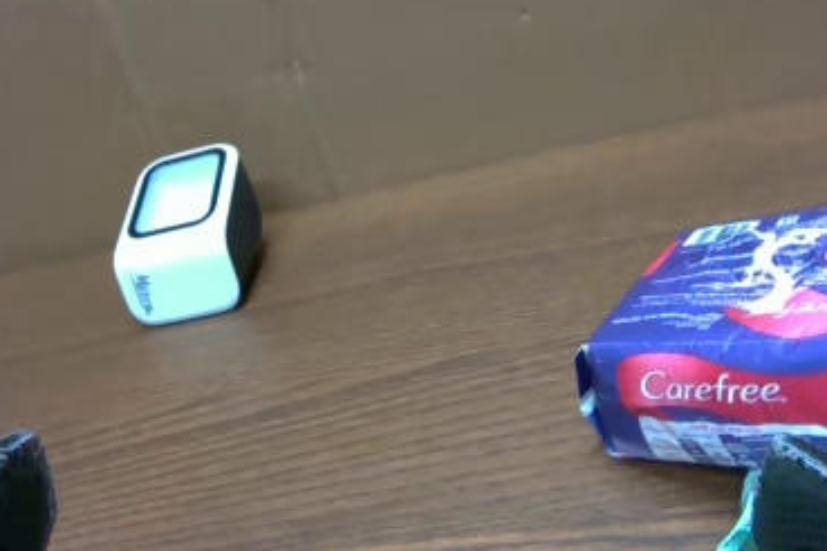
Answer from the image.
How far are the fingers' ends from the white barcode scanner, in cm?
44.9 cm away.
